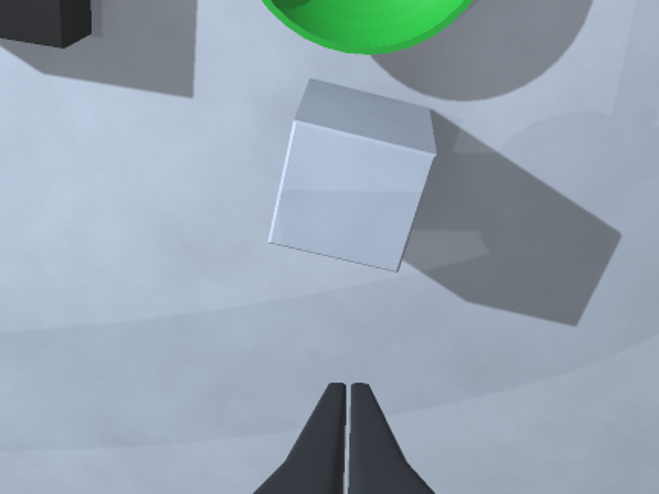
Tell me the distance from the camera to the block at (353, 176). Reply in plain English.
From the lens, the block at (353, 176) is about 25.0cm away.
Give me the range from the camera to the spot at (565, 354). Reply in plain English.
The camera is separated from the spot at (565, 354) by 36.0cm.
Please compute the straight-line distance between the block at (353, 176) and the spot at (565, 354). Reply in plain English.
Measured point to point, the block at (353, 176) and the spot at (565, 354) are 18.6cm apart.
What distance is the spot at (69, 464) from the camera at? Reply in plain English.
From the viewpoint of this photo, the spot at (69, 464) is 43.9cm away.
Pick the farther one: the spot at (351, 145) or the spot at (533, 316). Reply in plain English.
Between the spot at (351, 145) and the spot at (533, 316), the more distant from the lens is the spot at (533, 316).
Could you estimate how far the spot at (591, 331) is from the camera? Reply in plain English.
From where the picture was taken, the spot at (591, 331) is about 35.0cm away.
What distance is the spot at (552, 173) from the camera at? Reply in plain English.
By my estimate, the spot at (552, 173) is 30.3cm from the camera.
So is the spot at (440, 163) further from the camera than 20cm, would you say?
Yes.
